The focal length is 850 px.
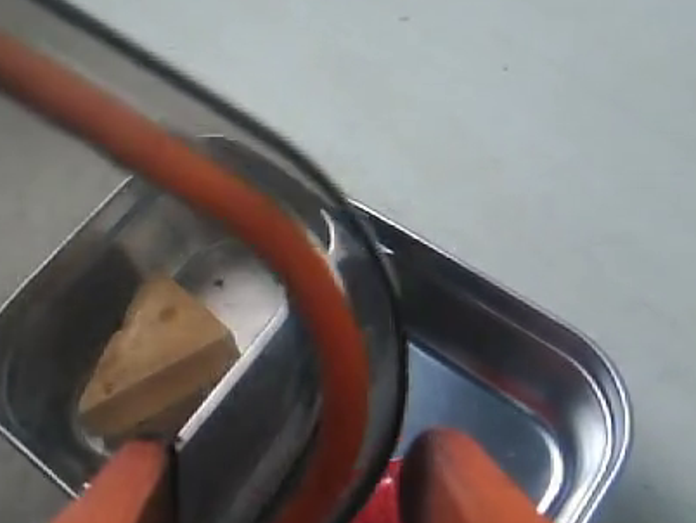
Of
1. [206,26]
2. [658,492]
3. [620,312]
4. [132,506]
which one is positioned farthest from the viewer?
[206,26]

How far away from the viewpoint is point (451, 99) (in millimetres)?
443

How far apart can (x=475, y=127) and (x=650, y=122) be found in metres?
0.083

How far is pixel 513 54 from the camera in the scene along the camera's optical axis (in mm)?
454

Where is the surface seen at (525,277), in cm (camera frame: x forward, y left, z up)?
(38.8, -7.9, -0.7)

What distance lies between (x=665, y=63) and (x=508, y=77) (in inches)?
3.04

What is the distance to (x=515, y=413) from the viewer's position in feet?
1.168

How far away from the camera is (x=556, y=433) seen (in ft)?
1.138

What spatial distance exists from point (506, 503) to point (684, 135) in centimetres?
36.3

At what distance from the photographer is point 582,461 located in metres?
0.320

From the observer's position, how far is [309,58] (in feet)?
1.532

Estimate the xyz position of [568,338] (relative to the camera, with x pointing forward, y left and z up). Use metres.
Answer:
(0.302, -0.076, -0.027)

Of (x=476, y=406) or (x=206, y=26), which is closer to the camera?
(x=476, y=406)

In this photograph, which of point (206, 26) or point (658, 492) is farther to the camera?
point (206, 26)

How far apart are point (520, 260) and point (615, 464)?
0.132 metres

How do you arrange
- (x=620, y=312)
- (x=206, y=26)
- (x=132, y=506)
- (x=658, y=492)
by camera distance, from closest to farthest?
(x=132, y=506), (x=658, y=492), (x=620, y=312), (x=206, y=26)

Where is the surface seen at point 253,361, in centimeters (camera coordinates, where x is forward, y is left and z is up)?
(32.3, 3.6, -3.8)

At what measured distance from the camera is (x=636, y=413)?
354mm

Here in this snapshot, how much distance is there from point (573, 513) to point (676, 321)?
117mm

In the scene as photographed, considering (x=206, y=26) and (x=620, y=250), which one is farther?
(x=206, y=26)

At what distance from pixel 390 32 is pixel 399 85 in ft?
0.127

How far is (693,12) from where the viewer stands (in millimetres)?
457

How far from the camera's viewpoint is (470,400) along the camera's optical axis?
36.0cm
